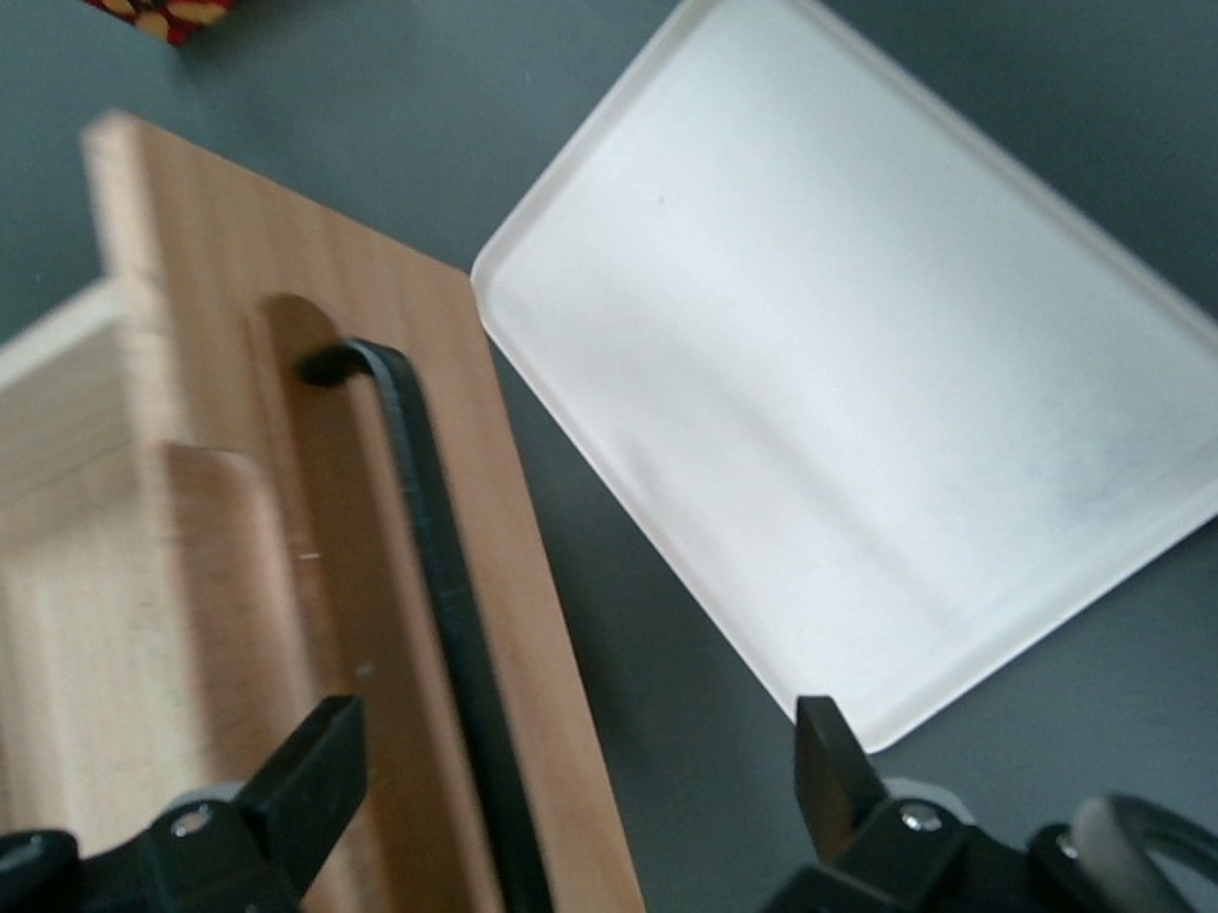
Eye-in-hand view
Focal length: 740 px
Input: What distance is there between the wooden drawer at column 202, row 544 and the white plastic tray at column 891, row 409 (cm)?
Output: 33.7 cm
